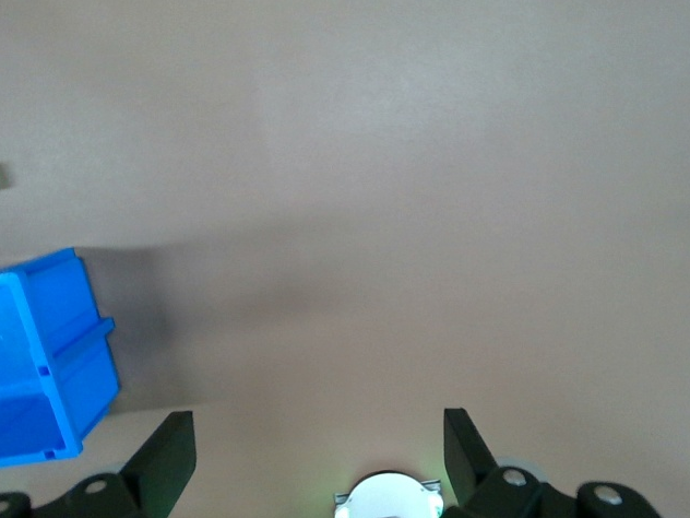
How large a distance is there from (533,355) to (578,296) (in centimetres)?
11.6

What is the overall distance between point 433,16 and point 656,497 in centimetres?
88.2

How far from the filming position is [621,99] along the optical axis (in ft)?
1.884

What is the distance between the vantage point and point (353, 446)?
28.05 inches

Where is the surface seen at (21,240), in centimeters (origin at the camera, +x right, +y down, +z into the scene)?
(-48.0, -2.7, 62.4)

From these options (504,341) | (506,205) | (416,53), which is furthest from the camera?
(504,341)

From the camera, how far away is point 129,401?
691 mm

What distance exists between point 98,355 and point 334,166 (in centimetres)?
44.7

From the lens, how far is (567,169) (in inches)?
23.54

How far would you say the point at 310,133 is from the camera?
58.6 cm

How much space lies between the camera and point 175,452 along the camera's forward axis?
0.132 meters

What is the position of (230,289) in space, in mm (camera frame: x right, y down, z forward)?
(-173, 46, 642)

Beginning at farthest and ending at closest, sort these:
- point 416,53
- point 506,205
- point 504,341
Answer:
1. point 504,341
2. point 506,205
3. point 416,53

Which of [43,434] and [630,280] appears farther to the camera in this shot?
[630,280]

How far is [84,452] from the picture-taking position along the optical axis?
716mm

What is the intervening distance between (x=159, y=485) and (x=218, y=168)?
529 millimetres

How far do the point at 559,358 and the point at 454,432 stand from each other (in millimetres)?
632

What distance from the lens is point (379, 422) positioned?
0.701 metres

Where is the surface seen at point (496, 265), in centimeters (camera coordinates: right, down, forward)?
(22.7, 0.9, 63.3)

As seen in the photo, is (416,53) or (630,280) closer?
(416,53)

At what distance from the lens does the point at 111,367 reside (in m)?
0.662

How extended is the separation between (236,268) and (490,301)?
390 millimetres

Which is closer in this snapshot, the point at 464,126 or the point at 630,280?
the point at 464,126
